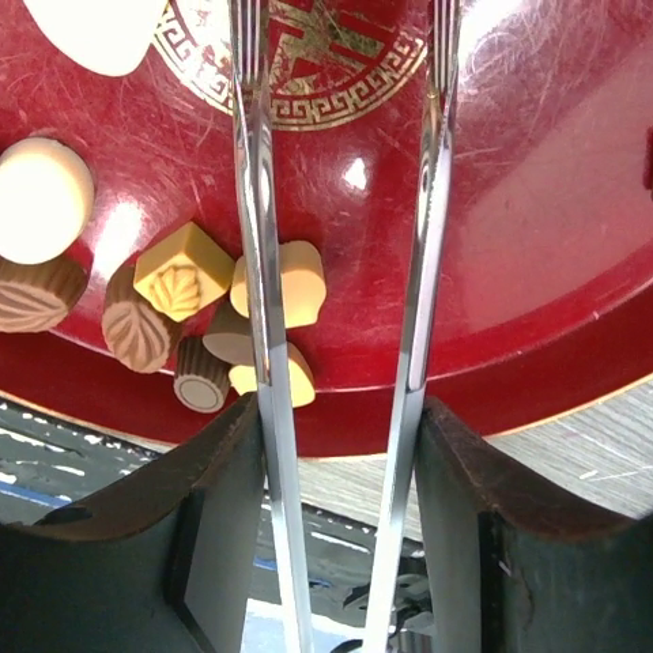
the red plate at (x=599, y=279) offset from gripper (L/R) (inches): right: 3.3
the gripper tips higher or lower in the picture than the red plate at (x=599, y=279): lower
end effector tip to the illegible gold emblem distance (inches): 3.3
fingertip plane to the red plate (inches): 2.1
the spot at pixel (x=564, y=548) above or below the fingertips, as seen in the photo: below
